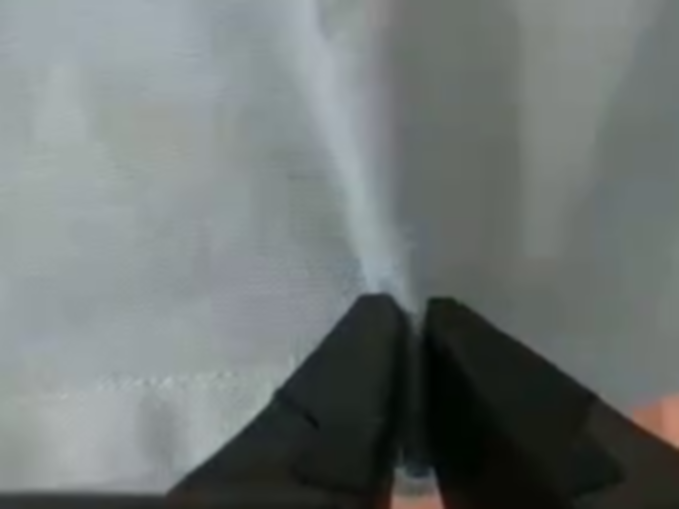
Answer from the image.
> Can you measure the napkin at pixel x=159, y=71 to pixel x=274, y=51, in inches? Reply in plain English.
Going straight from the napkin at pixel x=159, y=71 to pixel x=274, y=51 covers 0.8 in.
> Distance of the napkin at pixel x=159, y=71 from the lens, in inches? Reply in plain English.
The distance from the camera to the napkin at pixel x=159, y=71 is 5.1 in.
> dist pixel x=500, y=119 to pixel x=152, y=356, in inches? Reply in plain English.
The actual distance between pixel x=500, y=119 and pixel x=152, y=356 is close to 3.0 in.
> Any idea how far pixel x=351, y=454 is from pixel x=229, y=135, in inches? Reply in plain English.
Between pixel x=351, y=454 and pixel x=229, y=135, the distance is 3.2 in.
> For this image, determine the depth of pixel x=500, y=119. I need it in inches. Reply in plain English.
The image puts pixel x=500, y=119 at a depth of 5.6 in.
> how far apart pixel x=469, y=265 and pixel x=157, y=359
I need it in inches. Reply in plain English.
The distance of pixel x=469, y=265 from pixel x=157, y=359 is about 2.3 in.
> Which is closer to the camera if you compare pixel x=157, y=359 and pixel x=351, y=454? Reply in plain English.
Of pixel x=351, y=454 and pixel x=157, y=359, the one nearer the lens is pixel x=351, y=454.
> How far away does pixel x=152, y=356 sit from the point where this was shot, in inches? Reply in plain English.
The camera sees pixel x=152, y=356 at a depth of 5.4 in.
